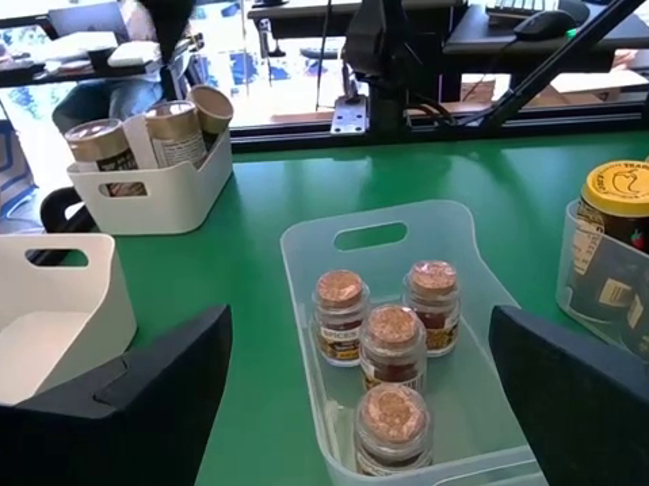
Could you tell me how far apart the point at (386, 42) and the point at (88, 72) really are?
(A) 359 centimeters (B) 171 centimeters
B
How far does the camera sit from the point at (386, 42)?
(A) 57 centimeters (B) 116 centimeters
A
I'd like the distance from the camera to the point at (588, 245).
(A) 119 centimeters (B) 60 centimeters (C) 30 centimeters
C
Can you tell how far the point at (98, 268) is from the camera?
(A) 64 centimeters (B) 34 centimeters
B
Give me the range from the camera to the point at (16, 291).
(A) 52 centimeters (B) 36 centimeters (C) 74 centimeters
B
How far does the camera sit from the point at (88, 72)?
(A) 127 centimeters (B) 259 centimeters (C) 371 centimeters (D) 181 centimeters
D
